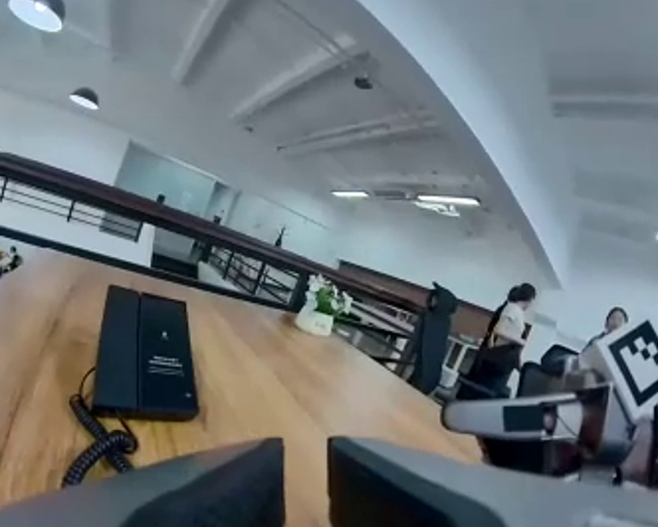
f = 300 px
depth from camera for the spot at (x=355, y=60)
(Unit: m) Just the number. 3.12
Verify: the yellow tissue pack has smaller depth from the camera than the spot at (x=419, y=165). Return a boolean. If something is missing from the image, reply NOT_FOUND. NOT_FOUND
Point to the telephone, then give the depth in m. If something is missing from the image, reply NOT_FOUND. (x=145, y=355), 0.31m
